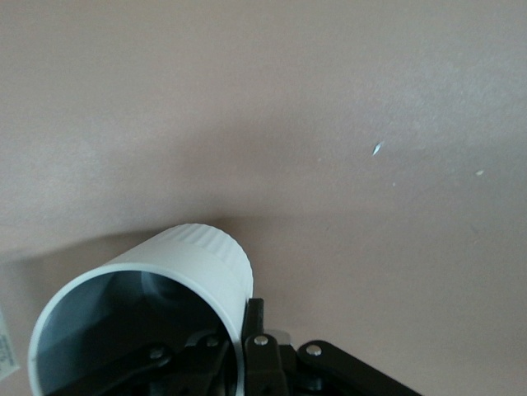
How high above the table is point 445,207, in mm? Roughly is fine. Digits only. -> 0
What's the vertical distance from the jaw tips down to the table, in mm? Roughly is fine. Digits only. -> 65
